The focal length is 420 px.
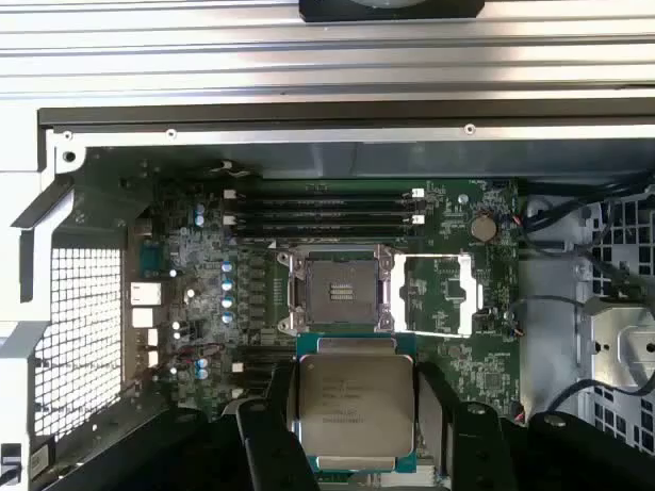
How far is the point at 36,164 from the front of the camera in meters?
0.198

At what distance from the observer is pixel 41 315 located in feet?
0.697

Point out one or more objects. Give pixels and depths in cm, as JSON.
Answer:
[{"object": "cover", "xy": [440, 297], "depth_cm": 33.9}, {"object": "cpu", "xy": [355, 397], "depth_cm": 15.4}]

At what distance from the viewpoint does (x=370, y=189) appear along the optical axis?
1.116ft

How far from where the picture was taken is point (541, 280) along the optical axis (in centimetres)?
35.3

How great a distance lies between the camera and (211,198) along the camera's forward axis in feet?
1.134

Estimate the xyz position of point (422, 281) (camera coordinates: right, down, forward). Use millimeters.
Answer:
(76, 29, 340)

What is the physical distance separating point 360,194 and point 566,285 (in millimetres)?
190

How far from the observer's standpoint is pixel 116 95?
1.223 feet

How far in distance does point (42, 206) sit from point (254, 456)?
18.7cm

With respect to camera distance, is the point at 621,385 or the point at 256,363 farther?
the point at 256,363

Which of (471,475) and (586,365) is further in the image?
(586,365)

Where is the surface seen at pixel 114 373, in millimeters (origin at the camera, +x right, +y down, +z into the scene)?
(-153, 92, 299)

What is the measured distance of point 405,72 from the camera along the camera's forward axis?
1.198 ft

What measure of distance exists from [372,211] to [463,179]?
79 mm

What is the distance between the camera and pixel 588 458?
3.63 inches

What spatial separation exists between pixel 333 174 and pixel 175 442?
0.259m
